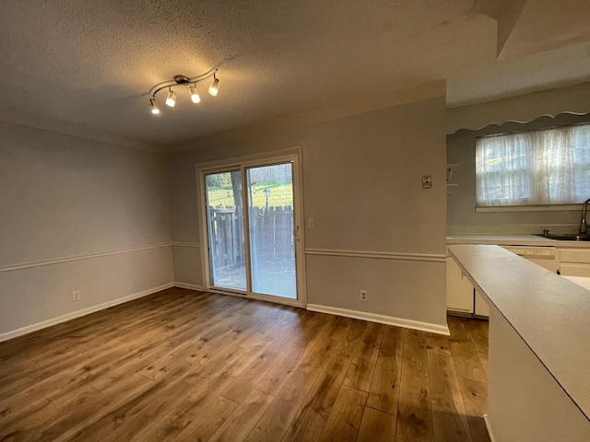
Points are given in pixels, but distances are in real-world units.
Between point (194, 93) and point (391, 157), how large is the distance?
1951mm

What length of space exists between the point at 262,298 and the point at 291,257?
80cm

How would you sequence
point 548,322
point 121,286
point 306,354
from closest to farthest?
point 548,322 < point 306,354 < point 121,286

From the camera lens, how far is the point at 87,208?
3229mm

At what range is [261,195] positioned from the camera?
3447mm

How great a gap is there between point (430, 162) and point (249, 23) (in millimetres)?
1951

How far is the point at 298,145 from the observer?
9.98 ft

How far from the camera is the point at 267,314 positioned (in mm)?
3014

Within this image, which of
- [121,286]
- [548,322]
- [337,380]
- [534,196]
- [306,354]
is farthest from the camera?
[121,286]

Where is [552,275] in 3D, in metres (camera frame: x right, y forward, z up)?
(1.14, 1.07, -0.24)

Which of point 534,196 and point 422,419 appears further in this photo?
point 534,196

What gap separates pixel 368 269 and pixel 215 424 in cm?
196

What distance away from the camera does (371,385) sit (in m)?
1.76

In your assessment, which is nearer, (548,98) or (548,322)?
(548,322)

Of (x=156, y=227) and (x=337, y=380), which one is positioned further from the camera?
(x=156, y=227)

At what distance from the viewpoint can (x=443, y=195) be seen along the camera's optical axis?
2369mm

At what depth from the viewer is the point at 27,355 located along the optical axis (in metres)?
2.26

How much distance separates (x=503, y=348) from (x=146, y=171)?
457 centimetres

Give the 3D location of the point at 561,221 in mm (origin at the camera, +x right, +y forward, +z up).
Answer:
(3048, 2779, -5)

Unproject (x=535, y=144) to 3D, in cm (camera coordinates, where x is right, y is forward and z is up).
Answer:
(282, 286, 90)

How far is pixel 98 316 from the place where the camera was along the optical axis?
311 centimetres

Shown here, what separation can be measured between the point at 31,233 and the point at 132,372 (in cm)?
214

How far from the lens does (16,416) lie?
1.58 meters
